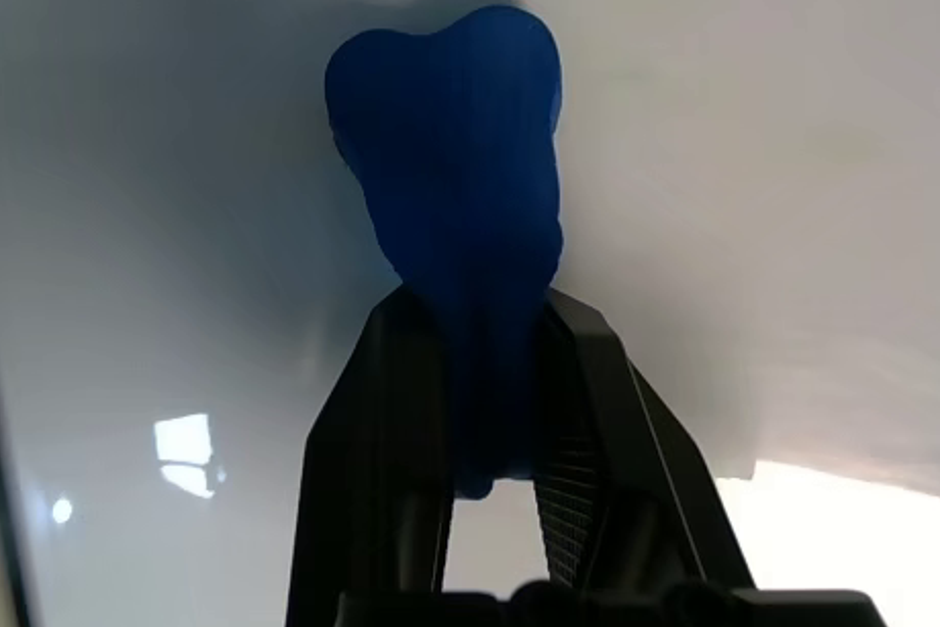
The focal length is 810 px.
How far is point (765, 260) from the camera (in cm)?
15.8
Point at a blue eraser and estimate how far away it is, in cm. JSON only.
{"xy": [448, 160], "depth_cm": 12.8}
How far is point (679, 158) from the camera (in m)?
0.152
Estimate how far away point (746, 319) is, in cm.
16.2
